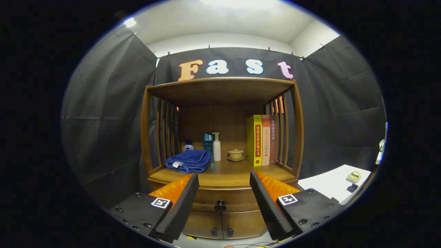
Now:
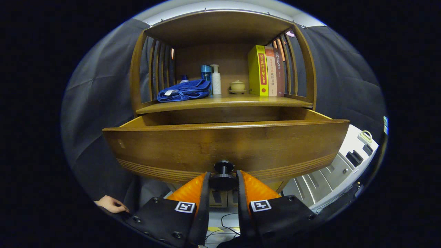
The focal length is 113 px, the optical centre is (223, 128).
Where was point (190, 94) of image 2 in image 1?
[194, 169]
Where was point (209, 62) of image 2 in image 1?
[211, 127]
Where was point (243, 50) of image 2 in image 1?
[242, 114]
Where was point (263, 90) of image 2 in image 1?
[257, 161]
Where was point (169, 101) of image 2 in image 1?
[176, 170]
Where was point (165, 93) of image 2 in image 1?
[173, 164]
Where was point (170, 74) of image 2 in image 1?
[175, 138]
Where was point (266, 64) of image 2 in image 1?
[261, 136]
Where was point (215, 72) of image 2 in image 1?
[216, 140]
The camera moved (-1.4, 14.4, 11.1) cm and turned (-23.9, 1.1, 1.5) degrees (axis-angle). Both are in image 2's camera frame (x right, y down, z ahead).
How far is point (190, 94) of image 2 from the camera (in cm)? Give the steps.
In image 1: (194, 169)
Lens distortion: too large to triangulate
Depth by eye: about 36.9 cm
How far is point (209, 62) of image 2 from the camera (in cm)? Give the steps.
In image 1: (211, 127)
Lens distortion: too large to triangulate
Depth by eye: about 54.0 cm
